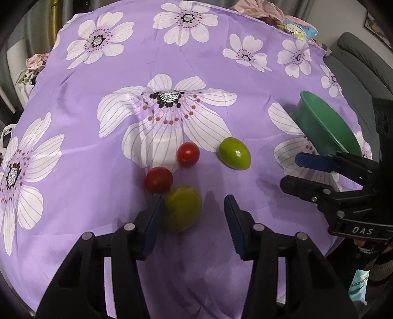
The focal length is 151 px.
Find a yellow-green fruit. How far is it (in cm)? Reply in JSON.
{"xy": [181, 210], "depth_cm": 12.0}
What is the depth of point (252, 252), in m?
0.06
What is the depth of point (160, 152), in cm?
18.4
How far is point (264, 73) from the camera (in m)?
0.44
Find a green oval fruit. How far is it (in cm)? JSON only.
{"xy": [234, 157], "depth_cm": 17.2}
